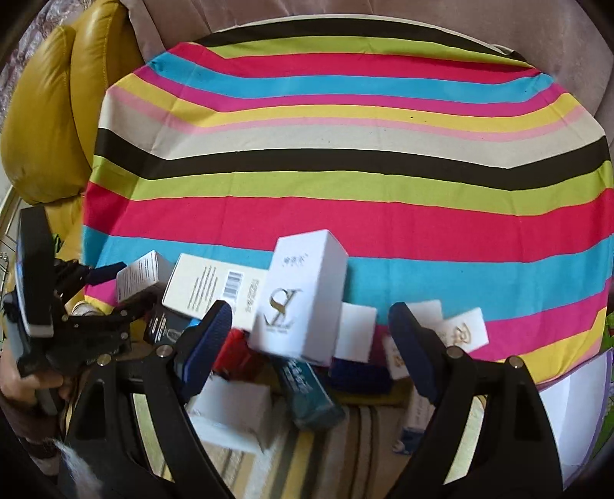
**How long would a straight line from point (335, 163) to point (504, 260) be in cm? Return JSON.**
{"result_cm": 23.4}

**How far is point (159, 130) from point (432, 374) in cm? Return JSON.**
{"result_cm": 46.4}

**Is point (504, 260) in excess of 13 cm from the lens? Return JSON.**
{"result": true}

**Judging by depth only, is point (367, 311) nearer to the viewer than point (243, 402)? Return JSON.**
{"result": false}

**Does point (335, 163) appear deeper in the image than point (166, 399)? Return JSON.**
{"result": true}

**Please identify which of point (159, 130) and point (432, 374) is nearest the camera. Return JSON.**
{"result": "point (432, 374)"}

